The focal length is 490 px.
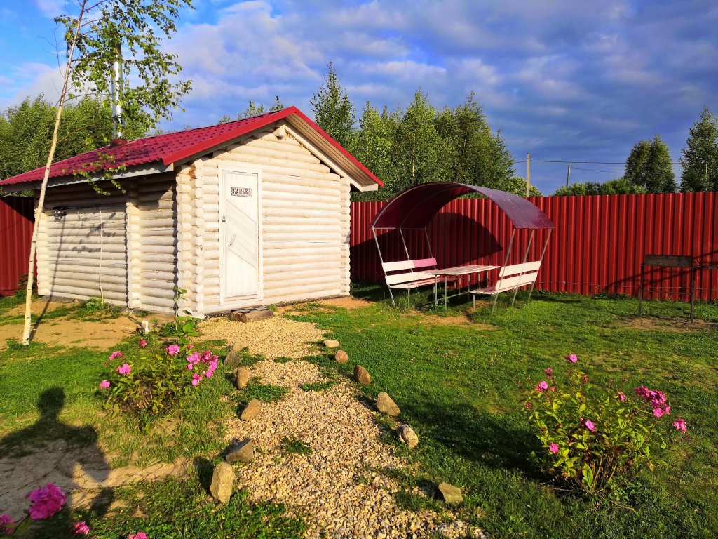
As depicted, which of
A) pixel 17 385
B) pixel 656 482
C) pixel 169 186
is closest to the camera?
pixel 656 482

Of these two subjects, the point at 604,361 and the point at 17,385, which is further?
the point at 604,361

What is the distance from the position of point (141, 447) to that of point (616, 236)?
11.5m

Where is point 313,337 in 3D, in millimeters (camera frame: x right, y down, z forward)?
(-732, 1090, 7766)

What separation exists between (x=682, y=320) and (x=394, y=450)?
7.75 metres

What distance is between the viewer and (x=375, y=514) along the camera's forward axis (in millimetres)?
3197

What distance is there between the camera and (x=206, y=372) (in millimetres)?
4973

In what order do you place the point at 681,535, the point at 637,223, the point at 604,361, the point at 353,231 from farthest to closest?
1. the point at 353,231
2. the point at 637,223
3. the point at 604,361
4. the point at 681,535

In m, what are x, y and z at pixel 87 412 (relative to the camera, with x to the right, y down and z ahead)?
(-2.67, 1.40, 4.79)

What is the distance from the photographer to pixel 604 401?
11.6ft

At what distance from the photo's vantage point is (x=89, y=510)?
129 inches

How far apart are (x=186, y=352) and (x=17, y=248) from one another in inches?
420

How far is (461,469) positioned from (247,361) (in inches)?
137

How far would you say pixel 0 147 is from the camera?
27672 millimetres

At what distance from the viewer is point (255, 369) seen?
20.0 ft

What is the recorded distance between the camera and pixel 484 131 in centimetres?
4103

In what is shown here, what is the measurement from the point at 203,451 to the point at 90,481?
2.74 feet

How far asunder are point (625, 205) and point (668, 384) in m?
7.37

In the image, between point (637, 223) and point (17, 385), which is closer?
point (17, 385)

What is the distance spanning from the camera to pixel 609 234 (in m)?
12.0

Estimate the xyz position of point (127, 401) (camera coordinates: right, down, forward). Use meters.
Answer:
(-2.20, 1.25, 4.64)

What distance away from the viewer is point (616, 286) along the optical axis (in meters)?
11.9

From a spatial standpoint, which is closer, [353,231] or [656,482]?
[656,482]
